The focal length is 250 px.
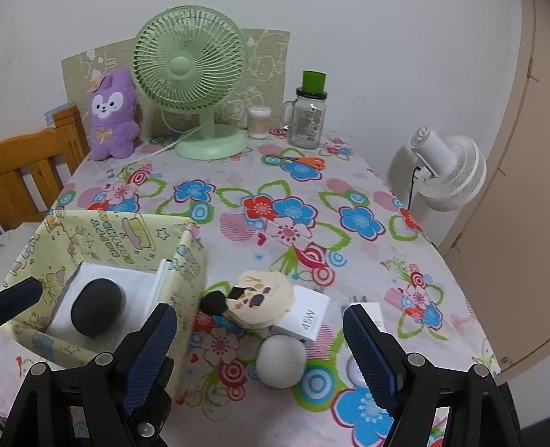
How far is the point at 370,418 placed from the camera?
7.06 inches

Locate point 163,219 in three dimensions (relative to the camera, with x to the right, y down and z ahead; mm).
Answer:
(-106, -5, 223)

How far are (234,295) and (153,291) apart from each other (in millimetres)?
90

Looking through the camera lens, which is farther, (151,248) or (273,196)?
(273,196)

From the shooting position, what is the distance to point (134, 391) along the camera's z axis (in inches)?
2.29

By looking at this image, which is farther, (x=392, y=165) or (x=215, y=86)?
(x=392, y=165)

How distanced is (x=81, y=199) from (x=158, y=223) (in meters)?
0.311

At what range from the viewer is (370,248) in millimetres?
354

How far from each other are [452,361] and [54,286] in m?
0.497

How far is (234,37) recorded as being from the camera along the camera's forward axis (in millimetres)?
325

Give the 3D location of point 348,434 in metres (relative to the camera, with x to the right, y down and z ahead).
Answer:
(0.075, 0.196, 0.168)

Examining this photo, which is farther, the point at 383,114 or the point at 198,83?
the point at 383,114

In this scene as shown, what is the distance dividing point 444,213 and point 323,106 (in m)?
0.972

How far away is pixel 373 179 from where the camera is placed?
0.513m

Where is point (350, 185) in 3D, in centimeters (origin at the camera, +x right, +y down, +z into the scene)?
(14.9, -7.7, 48.0)

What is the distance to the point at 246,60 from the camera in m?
0.363

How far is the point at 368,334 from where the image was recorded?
0.088m

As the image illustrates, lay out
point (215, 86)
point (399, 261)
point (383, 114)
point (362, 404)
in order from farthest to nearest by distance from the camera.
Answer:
1. point (383, 114)
2. point (215, 86)
3. point (399, 261)
4. point (362, 404)

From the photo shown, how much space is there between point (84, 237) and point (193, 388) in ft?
0.692

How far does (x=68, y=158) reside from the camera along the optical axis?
1.656 ft

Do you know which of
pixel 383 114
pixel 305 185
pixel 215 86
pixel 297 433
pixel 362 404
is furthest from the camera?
pixel 383 114

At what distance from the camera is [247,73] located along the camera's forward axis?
1.824 feet

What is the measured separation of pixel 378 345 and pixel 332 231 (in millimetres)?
300
